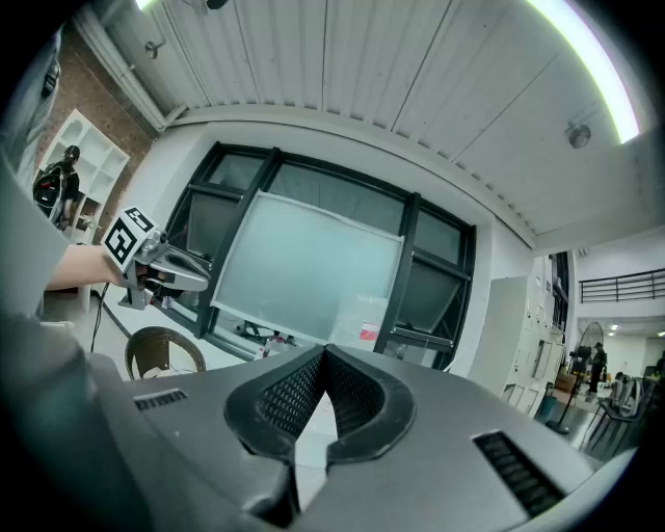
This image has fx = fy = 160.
What distance is the spot at pixel 267,182 from the camera at? Reply in plain English. The camera's distance to the spot at pixel 267,182 comes out to 5.1 feet.
The spot at pixel 357,154 — depth? Reply in plain English. The camera depth at the spot at pixel 357,154 is 4.5 feet.
Nearer to camera: the spot at pixel 232,283, or the spot at pixel 287,187? Reply in plain English. Between the spot at pixel 232,283 and the spot at pixel 287,187, the one closer to the camera is the spot at pixel 232,283.
Depth-wise, the spot at pixel 360,342 or the spot at pixel 202,251: which comes first? Reply in plain English. Comparing the spot at pixel 360,342 with the spot at pixel 202,251, the nearer to the camera is the spot at pixel 360,342.
